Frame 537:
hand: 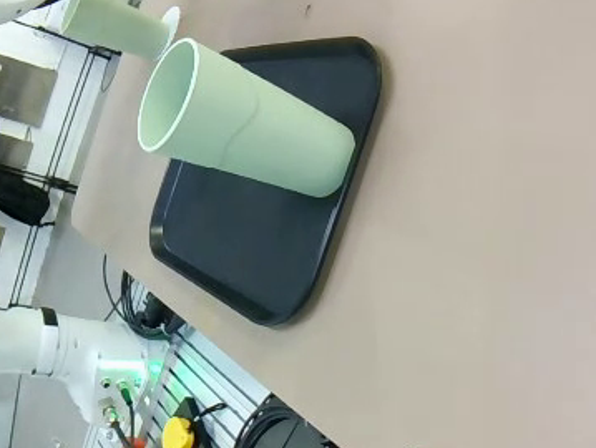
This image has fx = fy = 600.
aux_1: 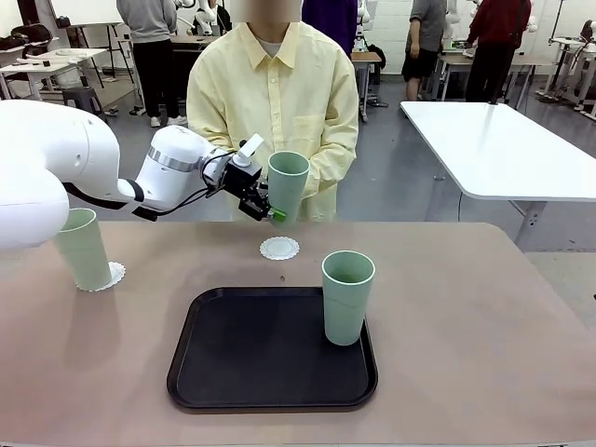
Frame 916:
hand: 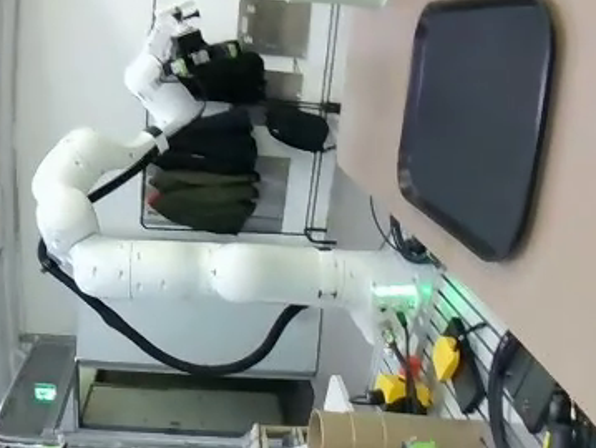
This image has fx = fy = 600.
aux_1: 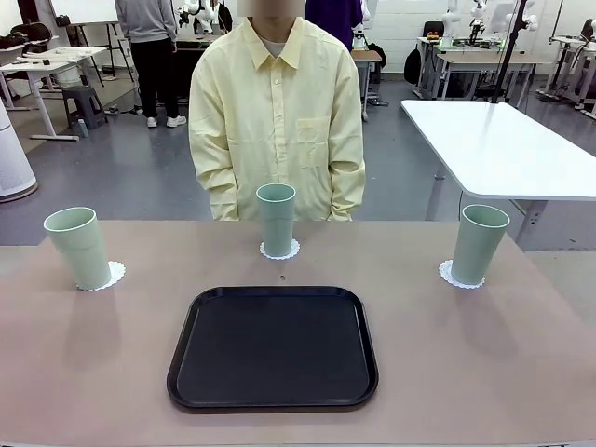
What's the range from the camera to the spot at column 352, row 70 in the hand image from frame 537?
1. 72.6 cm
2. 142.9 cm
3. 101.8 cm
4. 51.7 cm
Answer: 4
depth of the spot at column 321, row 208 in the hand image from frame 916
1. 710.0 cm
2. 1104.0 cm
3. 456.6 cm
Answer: 3
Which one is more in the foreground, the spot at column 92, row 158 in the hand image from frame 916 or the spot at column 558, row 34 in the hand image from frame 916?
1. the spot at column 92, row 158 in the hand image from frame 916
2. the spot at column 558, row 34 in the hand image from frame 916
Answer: 2
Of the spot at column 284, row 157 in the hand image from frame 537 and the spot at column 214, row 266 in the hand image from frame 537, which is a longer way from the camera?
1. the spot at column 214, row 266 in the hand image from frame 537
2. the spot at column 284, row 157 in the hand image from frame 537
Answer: 1
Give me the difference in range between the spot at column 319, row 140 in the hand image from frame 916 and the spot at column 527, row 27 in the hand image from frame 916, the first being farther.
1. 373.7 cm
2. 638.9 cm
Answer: 1
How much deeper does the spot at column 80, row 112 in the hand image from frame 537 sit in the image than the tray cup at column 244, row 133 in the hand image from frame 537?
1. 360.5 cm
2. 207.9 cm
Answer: 1
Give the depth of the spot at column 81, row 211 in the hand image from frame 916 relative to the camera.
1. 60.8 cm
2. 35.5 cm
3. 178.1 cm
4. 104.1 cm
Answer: 4
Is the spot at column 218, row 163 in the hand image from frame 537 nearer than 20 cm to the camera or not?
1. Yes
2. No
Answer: 2
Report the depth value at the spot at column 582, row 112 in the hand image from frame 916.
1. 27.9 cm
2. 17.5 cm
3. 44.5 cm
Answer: 3
